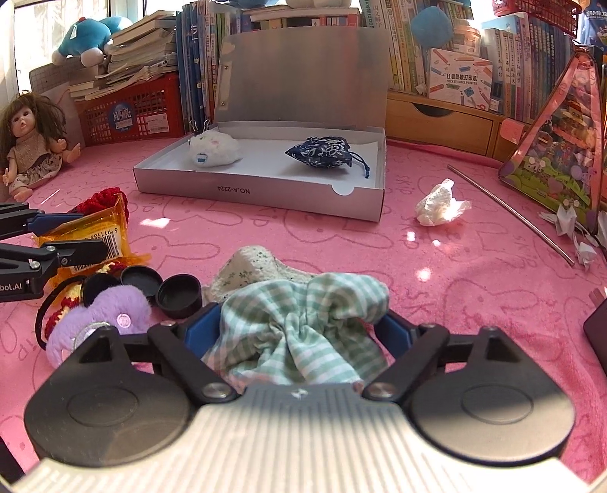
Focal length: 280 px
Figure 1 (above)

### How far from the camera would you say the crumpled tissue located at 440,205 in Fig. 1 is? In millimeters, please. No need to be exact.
244 millimetres

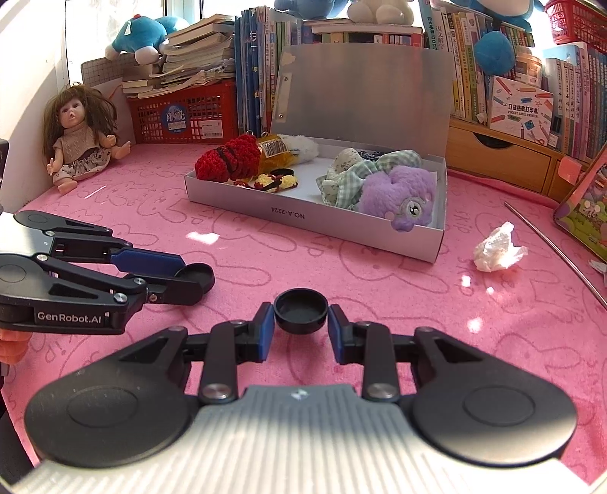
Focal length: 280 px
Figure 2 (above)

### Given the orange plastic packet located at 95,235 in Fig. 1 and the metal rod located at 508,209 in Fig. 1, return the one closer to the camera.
The orange plastic packet

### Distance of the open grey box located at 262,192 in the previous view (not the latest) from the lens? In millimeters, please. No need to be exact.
271 millimetres

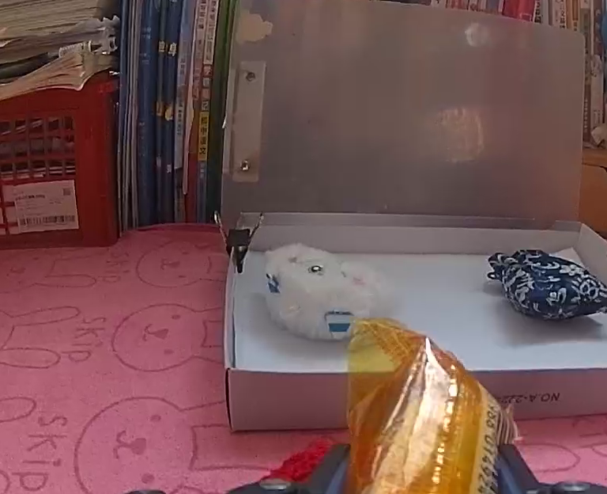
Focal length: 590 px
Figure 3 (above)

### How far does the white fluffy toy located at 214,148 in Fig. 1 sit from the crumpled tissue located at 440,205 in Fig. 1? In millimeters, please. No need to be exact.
283 millimetres

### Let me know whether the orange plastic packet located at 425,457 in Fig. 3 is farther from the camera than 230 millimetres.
No

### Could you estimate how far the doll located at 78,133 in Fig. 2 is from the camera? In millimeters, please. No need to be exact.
451 millimetres

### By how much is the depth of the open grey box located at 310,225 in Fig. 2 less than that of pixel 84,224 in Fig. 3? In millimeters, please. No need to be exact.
214 millimetres

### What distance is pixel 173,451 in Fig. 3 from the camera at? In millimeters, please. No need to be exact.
261 millimetres

